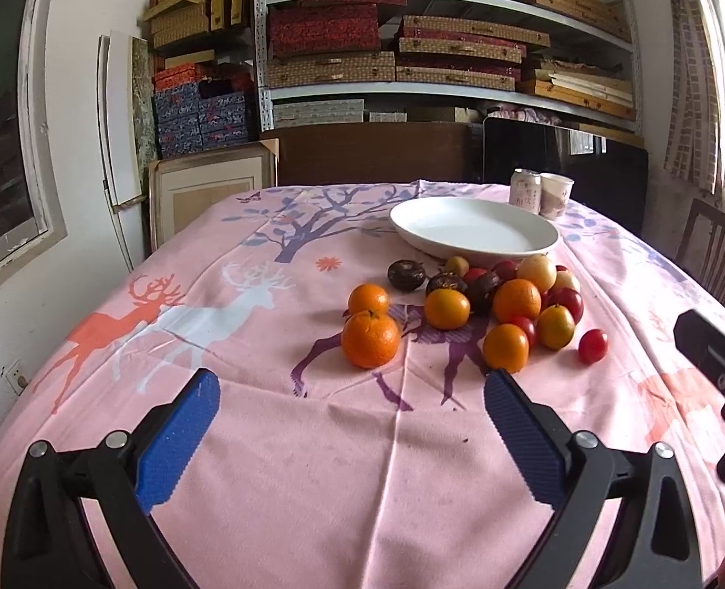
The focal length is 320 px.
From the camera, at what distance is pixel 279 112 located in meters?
1.205

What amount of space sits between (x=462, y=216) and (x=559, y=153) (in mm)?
996

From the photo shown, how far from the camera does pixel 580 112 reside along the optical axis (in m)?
1.079

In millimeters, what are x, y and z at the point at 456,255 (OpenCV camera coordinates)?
(109, -44, 359)

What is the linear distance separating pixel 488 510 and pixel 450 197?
51.1 centimetres

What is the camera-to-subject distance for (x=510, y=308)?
0.868 feet

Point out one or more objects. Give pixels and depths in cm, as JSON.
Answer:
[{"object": "smaller orange mandarin", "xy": [368, 299], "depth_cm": 28.4}, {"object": "wide white shallow ceramic plate", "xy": [474, 228], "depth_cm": 49.2}, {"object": "pink deer-print cloth", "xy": [261, 462], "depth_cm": 17.2}, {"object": "large round orange mandarin", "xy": [370, 339], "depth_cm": 23.2}]

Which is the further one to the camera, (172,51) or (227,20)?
(172,51)

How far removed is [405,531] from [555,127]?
4.810ft

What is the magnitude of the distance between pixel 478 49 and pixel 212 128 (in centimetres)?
124.5

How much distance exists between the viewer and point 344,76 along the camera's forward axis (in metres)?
1.089

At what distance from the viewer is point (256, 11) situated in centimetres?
92.4

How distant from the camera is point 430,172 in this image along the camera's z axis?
49.52 inches

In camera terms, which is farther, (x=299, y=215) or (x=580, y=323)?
(x=299, y=215)

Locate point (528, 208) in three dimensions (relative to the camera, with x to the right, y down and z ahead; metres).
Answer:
(0.319, -0.161, 0.543)

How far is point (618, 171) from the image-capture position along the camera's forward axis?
3.578 ft

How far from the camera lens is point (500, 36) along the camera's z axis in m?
1.009

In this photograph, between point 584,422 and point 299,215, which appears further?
point 299,215
